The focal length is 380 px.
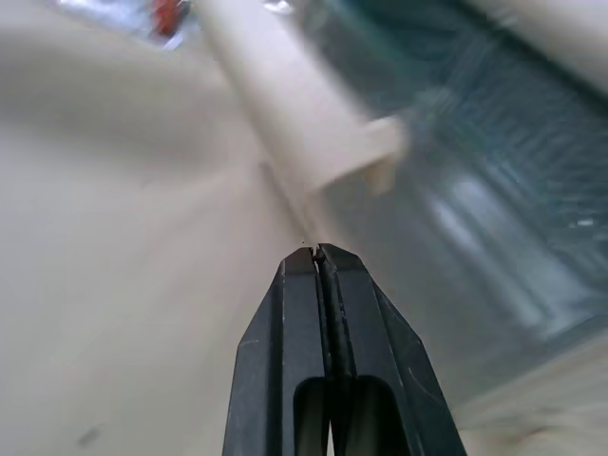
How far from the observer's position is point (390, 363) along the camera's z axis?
0.199ft

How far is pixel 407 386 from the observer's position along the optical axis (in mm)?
58

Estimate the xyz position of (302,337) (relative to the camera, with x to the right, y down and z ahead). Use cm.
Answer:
(0.1, 1.9, 6.3)

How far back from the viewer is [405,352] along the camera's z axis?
63 millimetres

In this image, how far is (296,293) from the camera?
71 millimetres

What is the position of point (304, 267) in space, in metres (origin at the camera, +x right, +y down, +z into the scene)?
(0.001, 0.008, 0.079)

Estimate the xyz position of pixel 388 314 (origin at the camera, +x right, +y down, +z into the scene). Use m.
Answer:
(0.016, 0.016, 0.069)

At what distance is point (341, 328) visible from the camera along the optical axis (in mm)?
66

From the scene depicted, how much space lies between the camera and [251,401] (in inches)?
2.22

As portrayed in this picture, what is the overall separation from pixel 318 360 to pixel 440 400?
0.02m

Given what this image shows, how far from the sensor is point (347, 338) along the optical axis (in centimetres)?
6.3

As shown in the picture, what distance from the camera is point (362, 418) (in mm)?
61

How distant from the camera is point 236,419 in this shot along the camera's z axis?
0.06m
